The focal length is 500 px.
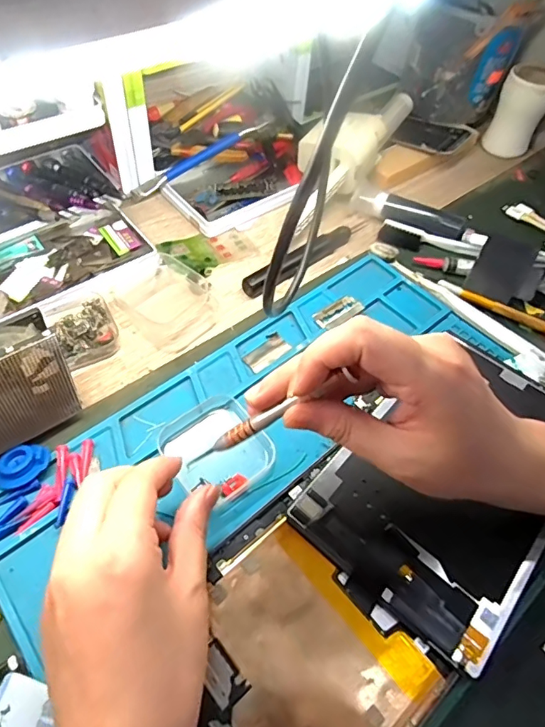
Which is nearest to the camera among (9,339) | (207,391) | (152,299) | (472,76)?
(9,339)

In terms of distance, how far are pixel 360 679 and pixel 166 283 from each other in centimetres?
30.5

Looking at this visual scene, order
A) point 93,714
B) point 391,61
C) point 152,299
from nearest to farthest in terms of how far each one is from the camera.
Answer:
point 93,714 → point 152,299 → point 391,61

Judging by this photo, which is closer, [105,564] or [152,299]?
[105,564]

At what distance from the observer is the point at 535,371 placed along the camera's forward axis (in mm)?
386

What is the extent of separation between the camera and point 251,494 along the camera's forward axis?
0.318 metres

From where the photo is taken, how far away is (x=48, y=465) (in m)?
0.307

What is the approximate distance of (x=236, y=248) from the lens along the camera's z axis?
1.493ft

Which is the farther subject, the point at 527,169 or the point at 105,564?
the point at 527,169

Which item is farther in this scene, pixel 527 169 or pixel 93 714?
pixel 527 169

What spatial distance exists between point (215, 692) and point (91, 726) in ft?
0.248

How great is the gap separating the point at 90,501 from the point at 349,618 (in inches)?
5.97

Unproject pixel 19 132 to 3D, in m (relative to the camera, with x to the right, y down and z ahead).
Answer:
(-0.212, -0.194, 0.392)

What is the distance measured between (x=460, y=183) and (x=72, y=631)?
53.6 cm

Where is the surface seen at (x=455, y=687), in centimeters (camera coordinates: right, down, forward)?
(9.0, 16.1, 26.4)

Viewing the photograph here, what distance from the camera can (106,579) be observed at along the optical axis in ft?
0.664

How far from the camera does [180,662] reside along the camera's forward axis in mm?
205

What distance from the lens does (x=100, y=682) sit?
19.7 cm

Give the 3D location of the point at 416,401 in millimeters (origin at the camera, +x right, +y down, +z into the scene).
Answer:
(63, 16, 226)

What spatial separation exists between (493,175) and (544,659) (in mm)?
453

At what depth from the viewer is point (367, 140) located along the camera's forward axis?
0.466 metres

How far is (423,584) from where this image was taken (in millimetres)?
287

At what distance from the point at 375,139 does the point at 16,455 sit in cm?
41.1
